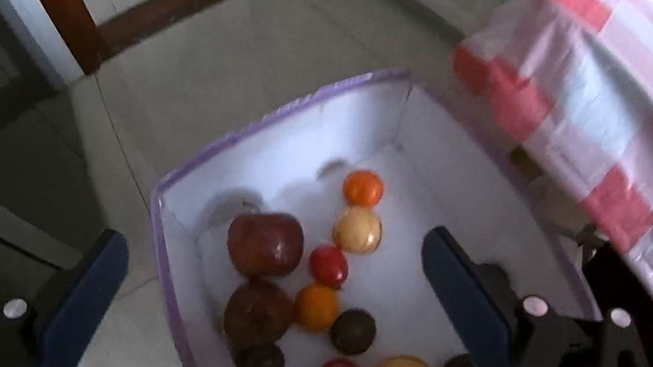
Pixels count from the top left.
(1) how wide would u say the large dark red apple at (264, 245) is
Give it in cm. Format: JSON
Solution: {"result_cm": 6}
